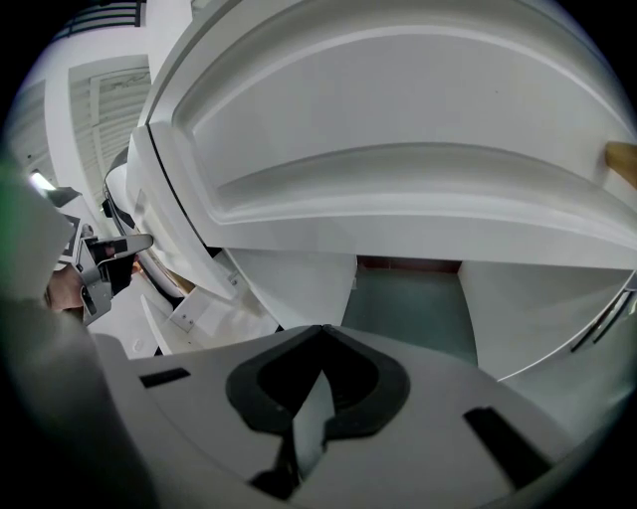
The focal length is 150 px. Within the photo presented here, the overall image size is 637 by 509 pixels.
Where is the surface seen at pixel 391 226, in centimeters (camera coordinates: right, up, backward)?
(3.1, 1.2, -6.4)

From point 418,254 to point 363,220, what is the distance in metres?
0.032

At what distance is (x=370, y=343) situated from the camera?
77 millimetres

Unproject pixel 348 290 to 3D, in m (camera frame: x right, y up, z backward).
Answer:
(0.124, -0.182, -0.705)

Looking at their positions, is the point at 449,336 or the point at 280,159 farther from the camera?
the point at 449,336

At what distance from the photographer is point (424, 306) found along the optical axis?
0.587 meters

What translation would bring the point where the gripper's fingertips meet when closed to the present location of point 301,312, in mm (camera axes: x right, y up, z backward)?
(-40, -76, -205)

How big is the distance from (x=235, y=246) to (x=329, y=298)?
39.9cm

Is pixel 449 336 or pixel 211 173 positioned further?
pixel 449 336

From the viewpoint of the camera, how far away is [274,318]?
0.242 meters

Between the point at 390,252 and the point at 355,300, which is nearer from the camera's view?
the point at 390,252

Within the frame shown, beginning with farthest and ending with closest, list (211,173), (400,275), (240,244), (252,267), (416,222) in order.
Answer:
(400,275) > (252,267) > (240,244) > (211,173) > (416,222)

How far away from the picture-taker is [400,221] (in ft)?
0.199

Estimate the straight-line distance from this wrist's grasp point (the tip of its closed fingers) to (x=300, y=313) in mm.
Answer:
219

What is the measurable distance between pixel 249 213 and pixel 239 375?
90 millimetres

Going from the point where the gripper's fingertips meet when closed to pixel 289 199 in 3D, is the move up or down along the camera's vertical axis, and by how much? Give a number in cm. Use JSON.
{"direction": "up", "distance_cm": 8.2}

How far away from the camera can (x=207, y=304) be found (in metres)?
0.405

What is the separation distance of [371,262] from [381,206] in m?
0.806

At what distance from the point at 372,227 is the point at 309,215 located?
0.032 m

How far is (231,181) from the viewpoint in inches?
3.15

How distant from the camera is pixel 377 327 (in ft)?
1.879

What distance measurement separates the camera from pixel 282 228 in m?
0.086

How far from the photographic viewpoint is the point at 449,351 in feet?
1.342

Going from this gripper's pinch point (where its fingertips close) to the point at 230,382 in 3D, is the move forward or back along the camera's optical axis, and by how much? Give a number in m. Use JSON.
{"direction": "back", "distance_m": 0.063}

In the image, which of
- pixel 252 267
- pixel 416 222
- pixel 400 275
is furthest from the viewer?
pixel 400 275

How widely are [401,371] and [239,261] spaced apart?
184 millimetres

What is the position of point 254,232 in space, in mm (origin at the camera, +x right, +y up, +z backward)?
(-46, 14, -96)
